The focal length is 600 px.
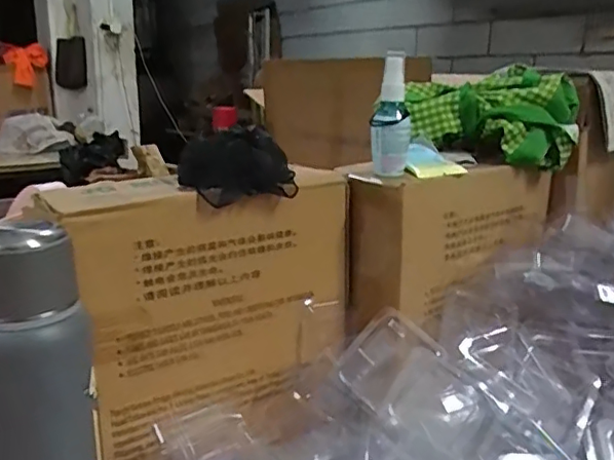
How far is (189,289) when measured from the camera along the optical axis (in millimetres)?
539

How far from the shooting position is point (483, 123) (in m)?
0.707

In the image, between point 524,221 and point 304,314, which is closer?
point 304,314

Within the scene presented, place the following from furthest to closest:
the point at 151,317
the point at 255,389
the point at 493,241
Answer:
1. the point at 493,241
2. the point at 255,389
3. the point at 151,317

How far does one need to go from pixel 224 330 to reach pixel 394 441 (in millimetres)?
196

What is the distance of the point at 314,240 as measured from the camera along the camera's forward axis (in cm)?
60.1

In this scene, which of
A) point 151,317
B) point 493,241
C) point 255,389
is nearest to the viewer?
point 151,317

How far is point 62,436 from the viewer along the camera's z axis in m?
0.437

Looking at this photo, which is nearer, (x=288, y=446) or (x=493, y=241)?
(x=288, y=446)

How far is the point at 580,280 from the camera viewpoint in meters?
0.661

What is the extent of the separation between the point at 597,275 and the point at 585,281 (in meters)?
0.014

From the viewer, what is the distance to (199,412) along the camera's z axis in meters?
0.568

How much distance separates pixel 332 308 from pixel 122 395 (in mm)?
224

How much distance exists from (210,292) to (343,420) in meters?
0.218

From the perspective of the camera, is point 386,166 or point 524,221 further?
point 524,221

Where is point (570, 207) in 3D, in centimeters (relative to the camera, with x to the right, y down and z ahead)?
(31.6, -2.6, 71.6)

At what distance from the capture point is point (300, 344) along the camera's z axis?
0.617m

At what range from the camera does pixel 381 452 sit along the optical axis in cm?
57.4

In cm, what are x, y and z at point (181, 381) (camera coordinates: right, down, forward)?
(-11.7, 14.0, 55.3)

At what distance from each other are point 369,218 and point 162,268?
22.3 centimetres

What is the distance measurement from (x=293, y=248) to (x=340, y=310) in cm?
9.2

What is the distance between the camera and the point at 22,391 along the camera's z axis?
0.415m

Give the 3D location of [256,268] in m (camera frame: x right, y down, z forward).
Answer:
(-0.049, 0.037, 0.570)
